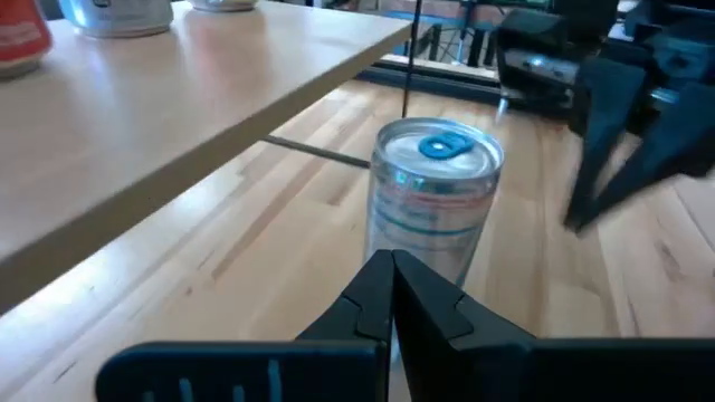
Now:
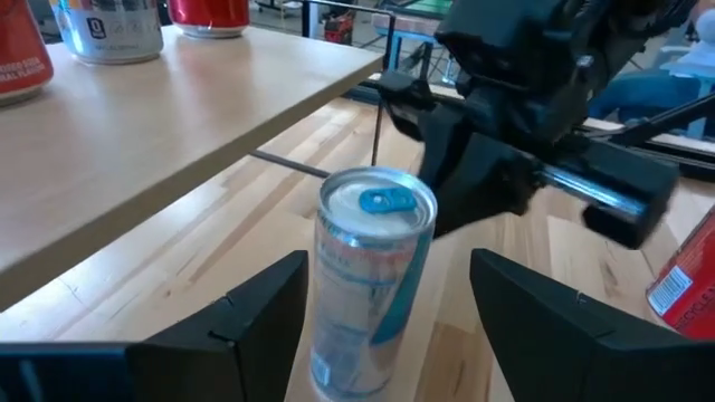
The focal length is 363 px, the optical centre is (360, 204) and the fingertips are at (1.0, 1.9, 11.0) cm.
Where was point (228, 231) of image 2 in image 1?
[250, 221]
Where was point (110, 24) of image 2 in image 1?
out of view
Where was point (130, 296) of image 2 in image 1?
[149, 294]
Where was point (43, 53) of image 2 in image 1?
[39, 18]
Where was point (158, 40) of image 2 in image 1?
[166, 10]
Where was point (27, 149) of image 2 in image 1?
[23, 123]
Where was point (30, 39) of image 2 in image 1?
[23, 0]
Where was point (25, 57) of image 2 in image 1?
[19, 21]
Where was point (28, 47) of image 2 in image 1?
[22, 10]
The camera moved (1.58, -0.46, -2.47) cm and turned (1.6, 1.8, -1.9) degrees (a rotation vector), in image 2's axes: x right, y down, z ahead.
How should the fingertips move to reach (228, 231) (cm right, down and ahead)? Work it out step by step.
In image 1: (250, 221)
Lens distortion: small
Corrected for the turn = (250, 221) rotated by (-1.6, -1.8, 1.9) degrees = (237, 228)
Shift in x = 237 - 228 = 9 px, too small to triangulate
Depth ~ 32.8 cm
Right of the camera = (x - centre x) * depth / focal length = (228 - 360) * 32.8 / 363 = -11.9 cm
Down from the camera = (y - centre y) * depth / focal length = (231 - 204) * 32.8 / 363 = 2.4 cm
From the fingertips = (right, down, depth) - fingertips = (-11.9, 2.4, 32.8) - (1.0, 1.9, 11.0) = (-12.9, 0.5, 21.8) cm
If I closed now, would that point be between the fingertips? no
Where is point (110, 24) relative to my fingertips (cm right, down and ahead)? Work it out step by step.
In image 1: out of view, so can't triangulate
Depth ~ 21.6 cm
Right of the camera ~ -15.1 cm
Down from the camera ~ -10.9 cm
From the fingertips = (right, down, depth) - fingertips = (-15.1, -10.9, 21.6) - (1.0, 1.9, 11.0) = (-16.1, -12.8, 10.6) cm
If I closed now, would that point be between the fingertips? no
